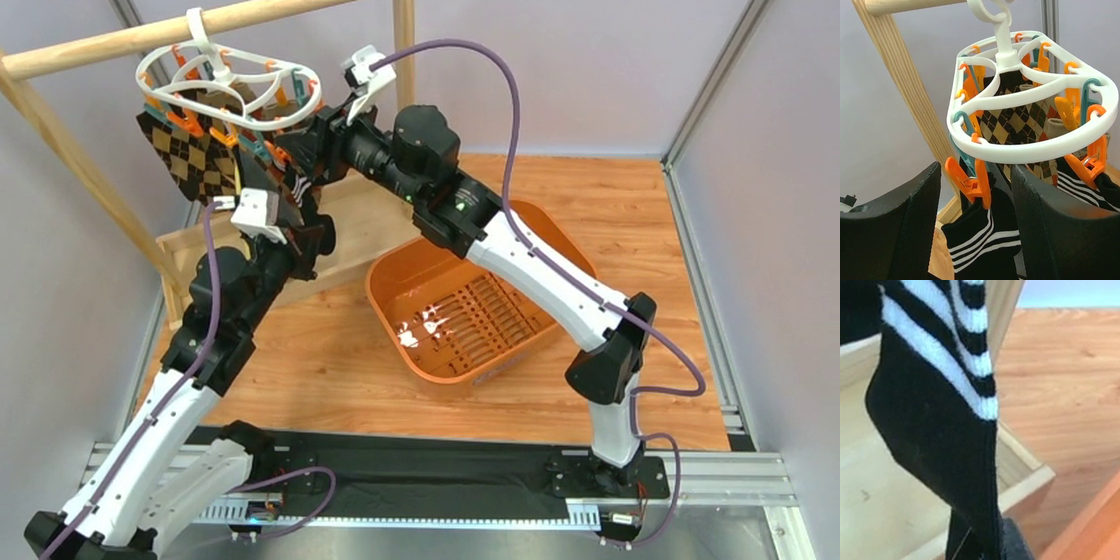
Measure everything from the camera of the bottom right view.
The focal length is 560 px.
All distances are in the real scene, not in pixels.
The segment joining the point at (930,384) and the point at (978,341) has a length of 20 mm.
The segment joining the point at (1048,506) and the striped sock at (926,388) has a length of 455 mm.
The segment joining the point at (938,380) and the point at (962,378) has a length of 7 mm.
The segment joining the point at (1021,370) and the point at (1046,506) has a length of 189 mm.
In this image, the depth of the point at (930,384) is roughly 102 mm.
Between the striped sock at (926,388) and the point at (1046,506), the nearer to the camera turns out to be the striped sock at (926,388).
